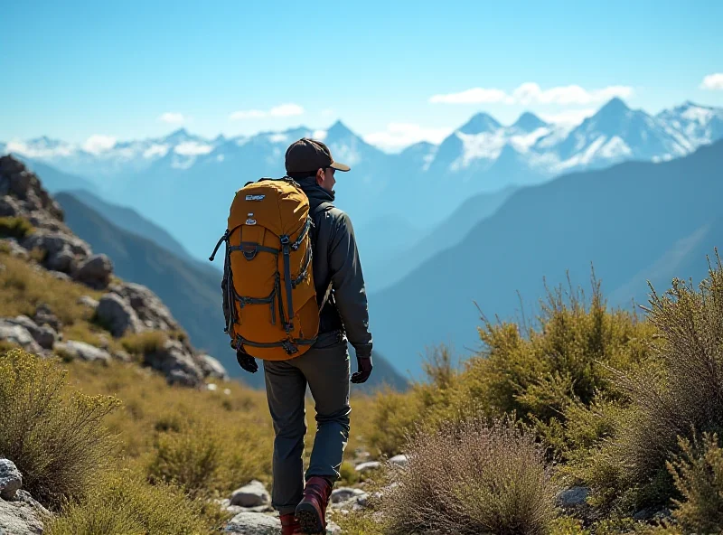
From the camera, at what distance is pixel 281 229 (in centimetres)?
425

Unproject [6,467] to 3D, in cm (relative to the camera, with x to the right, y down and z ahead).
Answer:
(-253, 143, 431)

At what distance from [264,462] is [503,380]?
3983 millimetres

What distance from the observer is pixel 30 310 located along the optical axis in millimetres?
13891

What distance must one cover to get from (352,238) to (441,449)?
1.81 meters

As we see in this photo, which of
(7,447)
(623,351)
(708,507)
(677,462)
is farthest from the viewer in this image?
(623,351)

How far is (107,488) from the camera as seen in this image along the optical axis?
4.59m

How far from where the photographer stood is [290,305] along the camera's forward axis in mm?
4207

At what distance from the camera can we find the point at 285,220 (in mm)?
4258

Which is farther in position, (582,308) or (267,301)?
(582,308)

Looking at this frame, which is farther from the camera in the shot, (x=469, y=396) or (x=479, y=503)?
(x=469, y=396)

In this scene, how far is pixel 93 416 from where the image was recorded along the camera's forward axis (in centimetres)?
509

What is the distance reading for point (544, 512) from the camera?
4.06 m

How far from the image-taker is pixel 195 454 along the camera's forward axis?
280 inches

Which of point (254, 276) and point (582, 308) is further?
point (582, 308)

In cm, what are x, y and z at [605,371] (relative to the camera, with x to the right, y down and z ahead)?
(230, 99, 572)

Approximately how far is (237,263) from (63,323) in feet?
39.6

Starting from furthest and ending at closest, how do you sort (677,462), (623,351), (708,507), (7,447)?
(623,351) > (7,447) > (677,462) > (708,507)

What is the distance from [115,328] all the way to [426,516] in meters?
13.3

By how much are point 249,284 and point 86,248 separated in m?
18.7

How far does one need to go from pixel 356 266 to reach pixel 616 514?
2.43 meters

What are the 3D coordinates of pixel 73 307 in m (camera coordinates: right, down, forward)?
(-7.20, 1.01, 15.15)

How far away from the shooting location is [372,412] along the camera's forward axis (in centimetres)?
995
